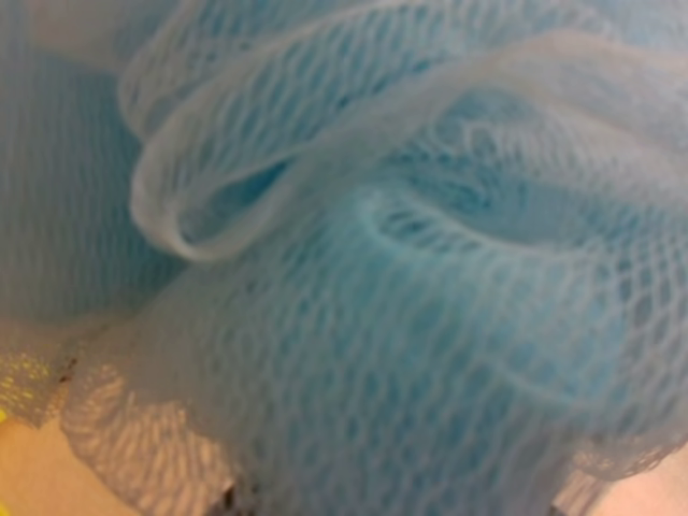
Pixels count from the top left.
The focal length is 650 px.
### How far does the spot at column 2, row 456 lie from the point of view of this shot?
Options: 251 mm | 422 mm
422 mm

